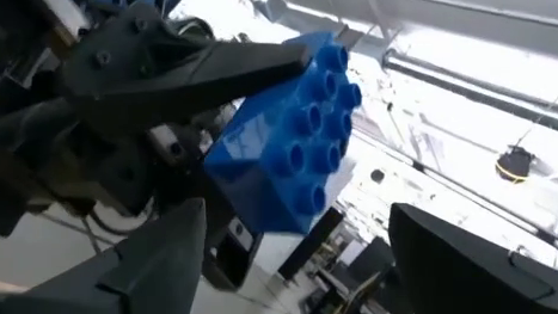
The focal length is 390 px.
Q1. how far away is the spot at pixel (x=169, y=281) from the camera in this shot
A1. About 3.0 in from the camera.

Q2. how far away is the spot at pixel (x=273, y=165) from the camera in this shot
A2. About 4.1 in from the camera.

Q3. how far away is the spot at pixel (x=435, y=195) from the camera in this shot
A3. About 189.2 in from the camera.

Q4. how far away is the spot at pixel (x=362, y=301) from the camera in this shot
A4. About 125.2 in from the camera.

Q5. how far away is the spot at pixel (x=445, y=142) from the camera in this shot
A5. About 176.6 in from the camera.

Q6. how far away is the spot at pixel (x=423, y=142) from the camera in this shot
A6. About 188.3 in from the camera.

